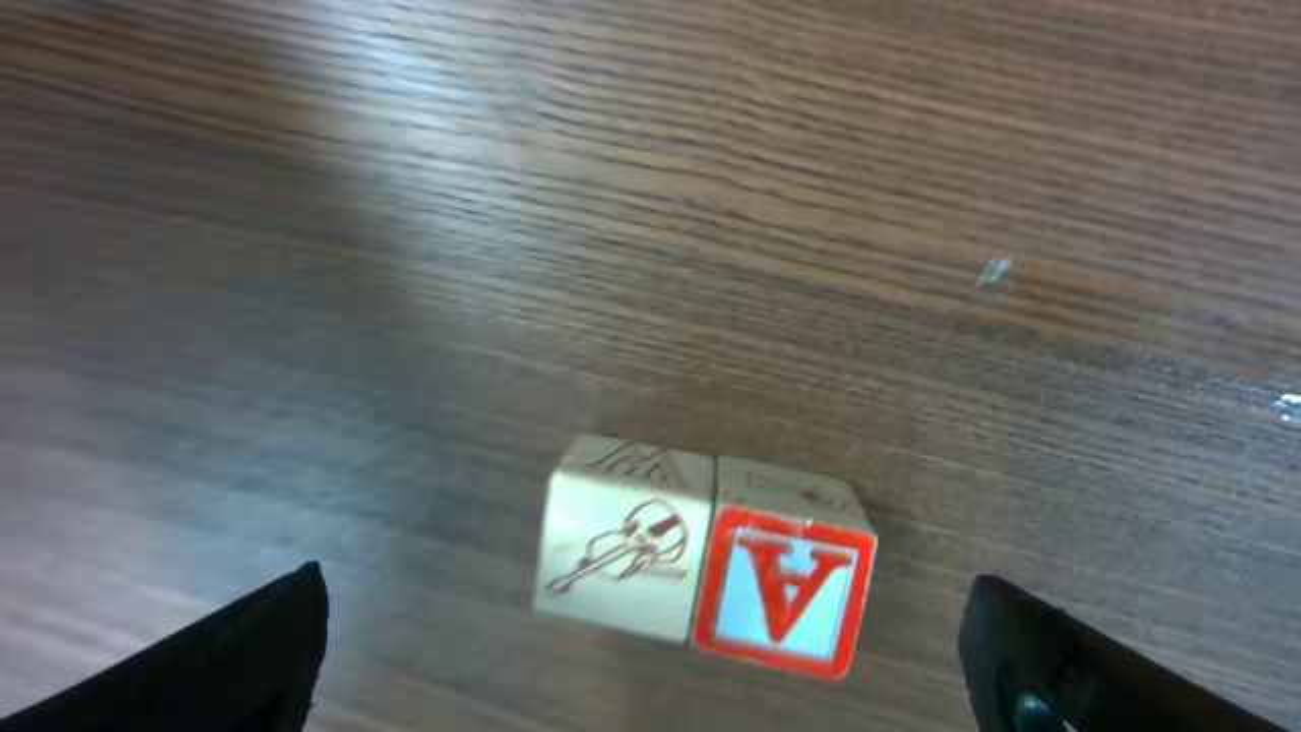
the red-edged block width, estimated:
3.0 cm
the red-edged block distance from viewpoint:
12.3 cm
